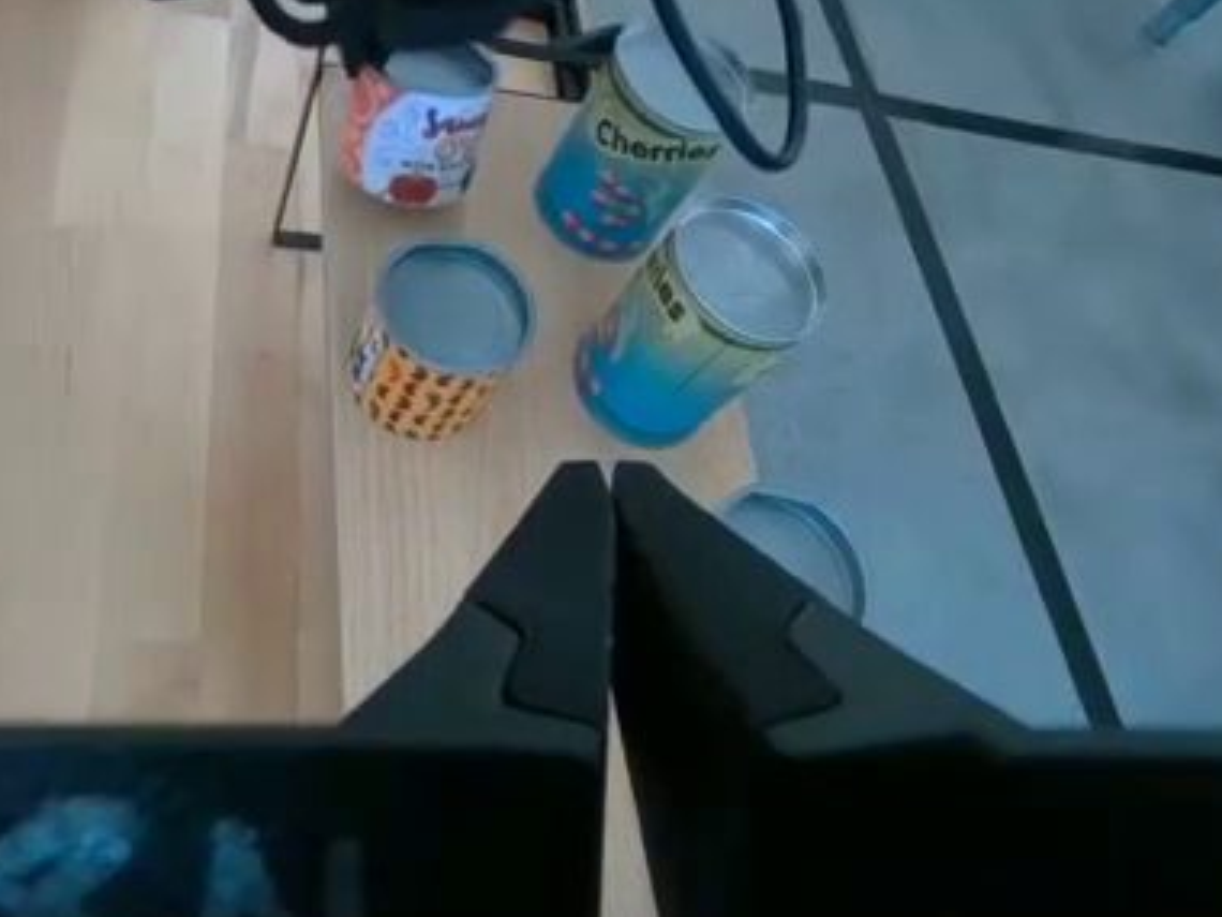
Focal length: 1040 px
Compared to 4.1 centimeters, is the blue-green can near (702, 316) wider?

Yes.

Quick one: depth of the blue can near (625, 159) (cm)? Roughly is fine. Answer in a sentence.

The distance between the lens and the blue can near (625, 159) is 46 centimeters.

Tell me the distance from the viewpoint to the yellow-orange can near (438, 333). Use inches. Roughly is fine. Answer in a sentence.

The camera is separated from the yellow-orange can near (438, 333) by 16 inches.

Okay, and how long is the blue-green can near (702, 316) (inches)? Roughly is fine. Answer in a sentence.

The maximum extent of the blue-green can near (702, 316) is roughly 5 inches.

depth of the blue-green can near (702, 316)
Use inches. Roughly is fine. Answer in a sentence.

From the viewpoint of this photo, the blue-green can near (702, 316) is 16 inches away.

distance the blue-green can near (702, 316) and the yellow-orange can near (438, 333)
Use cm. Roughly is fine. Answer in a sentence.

Measured in 3D, the distance from the blue-green can near (702, 316) to the yellow-orange can near (438, 333) is 10 centimeters.

